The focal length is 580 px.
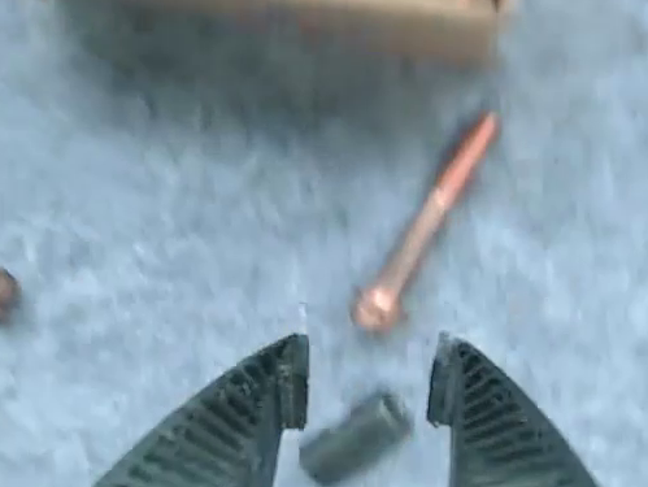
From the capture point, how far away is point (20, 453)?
9.18 inches

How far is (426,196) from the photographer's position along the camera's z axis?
0.608ft

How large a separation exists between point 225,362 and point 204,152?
74mm

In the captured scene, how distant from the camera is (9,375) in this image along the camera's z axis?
0.231 m

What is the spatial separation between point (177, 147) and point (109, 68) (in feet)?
0.124

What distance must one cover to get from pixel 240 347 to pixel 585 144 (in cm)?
13.0

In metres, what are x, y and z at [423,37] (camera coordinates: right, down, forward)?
(0.026, -0.054, 0.152)

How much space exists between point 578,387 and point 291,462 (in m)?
0.099

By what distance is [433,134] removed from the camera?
18.3 centimetres

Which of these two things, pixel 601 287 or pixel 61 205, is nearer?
pixel 601 287

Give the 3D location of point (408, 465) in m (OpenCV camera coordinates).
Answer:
(0.028, 0.074, 0.194)

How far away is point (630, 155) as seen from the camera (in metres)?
0.168

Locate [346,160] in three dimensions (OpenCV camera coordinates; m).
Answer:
(0.007, -0.027, 0.191)

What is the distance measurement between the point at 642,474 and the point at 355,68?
0.509ft

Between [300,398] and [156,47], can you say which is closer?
[300,398]

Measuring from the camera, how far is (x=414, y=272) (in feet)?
0.597

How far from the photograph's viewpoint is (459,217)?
0.600 ft

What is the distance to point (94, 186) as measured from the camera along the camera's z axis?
0.216 metres

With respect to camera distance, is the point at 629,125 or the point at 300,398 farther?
the point at 629,125

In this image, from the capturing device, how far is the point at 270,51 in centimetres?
19.6

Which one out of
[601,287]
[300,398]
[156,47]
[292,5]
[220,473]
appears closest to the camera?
[220,473]

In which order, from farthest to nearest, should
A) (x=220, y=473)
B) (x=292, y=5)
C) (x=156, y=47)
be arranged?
1. (x=156, y=47)
2. (x=292, y=5)
3. (x=220, y=473)

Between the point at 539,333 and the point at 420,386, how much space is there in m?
0.042
